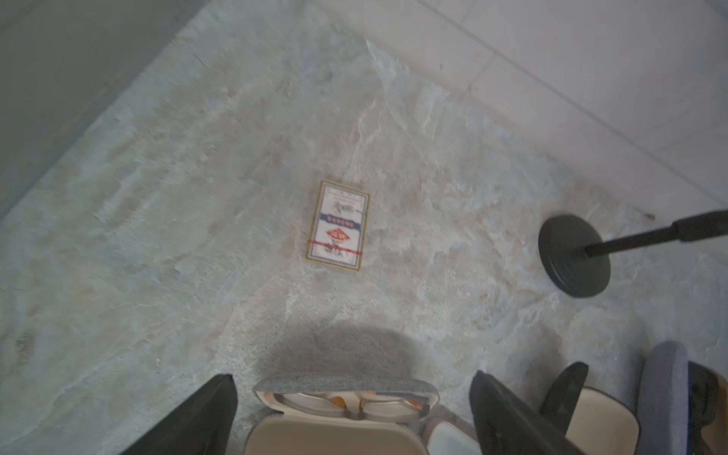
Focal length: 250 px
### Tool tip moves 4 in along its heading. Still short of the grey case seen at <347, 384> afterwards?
no

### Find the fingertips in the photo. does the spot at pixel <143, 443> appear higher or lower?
lower

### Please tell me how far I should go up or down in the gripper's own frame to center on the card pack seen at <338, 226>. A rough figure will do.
down 1 in

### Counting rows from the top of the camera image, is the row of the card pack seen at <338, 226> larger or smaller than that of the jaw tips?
smaller

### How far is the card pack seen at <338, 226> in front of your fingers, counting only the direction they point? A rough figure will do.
7 in

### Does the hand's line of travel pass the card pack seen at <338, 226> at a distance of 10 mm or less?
no

